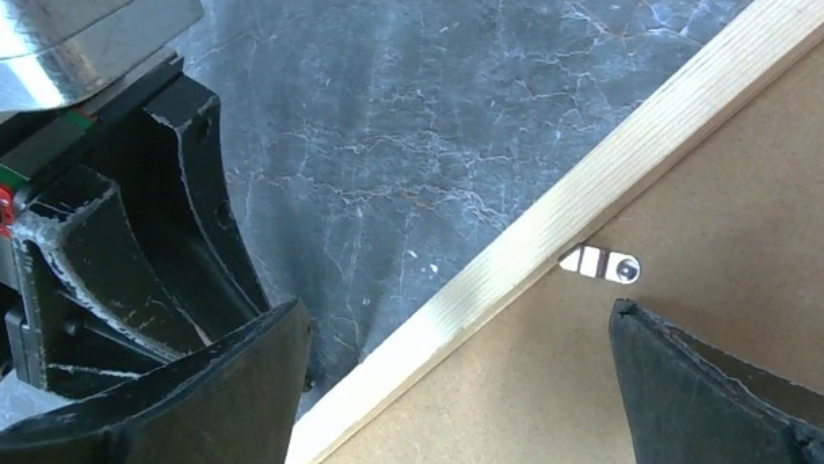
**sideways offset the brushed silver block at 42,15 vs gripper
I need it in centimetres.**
Maybe 6.4 cm to the left.

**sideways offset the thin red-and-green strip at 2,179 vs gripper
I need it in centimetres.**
Maybe 10.0 cm to the left.

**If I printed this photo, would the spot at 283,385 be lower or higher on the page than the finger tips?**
The spot at 283,385 is lower in the photo.

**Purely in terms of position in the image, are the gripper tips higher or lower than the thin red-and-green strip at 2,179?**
In the image, the gripper tips appear lower than the thin red-and-green strip at 2,179.

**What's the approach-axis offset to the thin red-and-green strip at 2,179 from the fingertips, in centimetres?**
1.0 cm from the fingertips.

